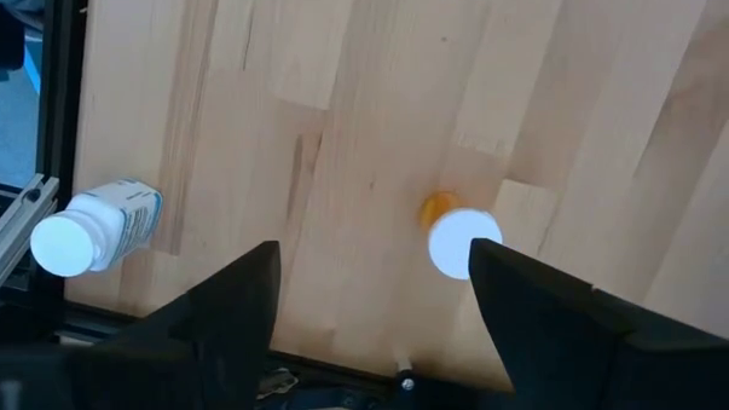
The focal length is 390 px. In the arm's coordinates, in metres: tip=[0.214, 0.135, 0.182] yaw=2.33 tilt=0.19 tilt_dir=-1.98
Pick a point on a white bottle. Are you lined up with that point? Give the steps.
White bottle: pixel (82, 238)
Where the gripper would land: (377, 169)
Error right in the picture ≈ -0.179 m
Error up in the picture ≈ -0.034 m
Picture right, in the arm's axes = (cos(yaw), sin(yaw)) = (cos(2.33), sin(2.33)) = (-0.688, 0.725)
Picture up, in the arm's axes = (-sin(yaw), cos(yaw)) = (-0.725, -0.688)
Move = error right × picture right + error up × picture up = -0.179 × (-0.688, 0.725) + (-0.034) × (-0.725, -0.688) = (0.148, -0.106) m
Target = tip + move = (0.214, 0.135) + (0.148, -0.106) = (0.362, 0.029) m
Length of the move = √(0.148² + (-0.106)²) = 0.182 m
Lined up (within 0.02 m)? 0.182 ≥ 0.02, so no
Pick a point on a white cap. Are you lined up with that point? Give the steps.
White cap: pixel (464, 224)
Where the gripper would land: (377, 169)
Error right in the picture ≈ 0.052 m
Error up in the picture ≈ -0.023 m
Picture right, in the arm's axes = (cos(yaw), sin(yaw)) = (cos(2.33), sin(2.33)) = (-0.688, 0.725)
Picture up, in the arm's axes = (-sin(yaw), cos(yaw)) = (-0.725, -0.688)
Move = error right × picture right + error up × picture up = 0.052 × (-0.688, 0.725) + (-0.023) × (-0.725, -0.688) = (-0.019, 0.054) m
Target = tip + move = (0.214, 0.135) + (-0.019, 0.054) = (0.195, 0.189) m
Length of the move = √((-0.019)² + 0.054²) = 0.057 m
Lined up (within 0.02 m)? 0.057 ≥ 0.02, so no
